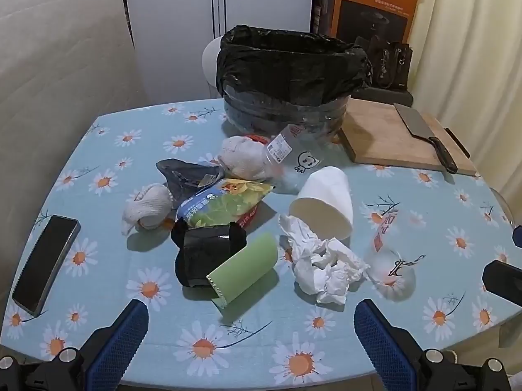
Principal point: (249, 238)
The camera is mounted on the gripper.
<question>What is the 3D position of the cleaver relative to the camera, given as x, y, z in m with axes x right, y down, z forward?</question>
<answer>(0.404, -0.222, 0.463)</answer>
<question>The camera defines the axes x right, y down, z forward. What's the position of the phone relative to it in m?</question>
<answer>(-0.306, 0.053, 0.291)</answer>
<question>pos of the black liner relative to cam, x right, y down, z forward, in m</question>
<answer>(0.053, -0.214, 0.297)</answer>
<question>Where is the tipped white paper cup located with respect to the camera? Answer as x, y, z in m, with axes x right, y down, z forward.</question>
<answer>(0.094, -0.035, 0.297)</answer>
